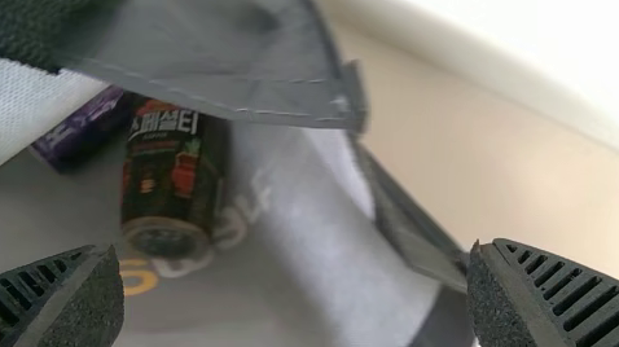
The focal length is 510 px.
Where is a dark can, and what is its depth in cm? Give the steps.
Location: (176, 146)
Opposite edges: (124, 172), (219, 191)
Apparent size = √((219 − 124)² + (191 − 172)²) = 97 px
Physical size ≈ 6.8 cm
Depth = focal length × physical size ÷ apparent size = 510 × 6.8 ÷ 97 = 35.8 cm
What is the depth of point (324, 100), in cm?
14.1
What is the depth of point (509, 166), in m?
0.36
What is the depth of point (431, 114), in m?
0.40
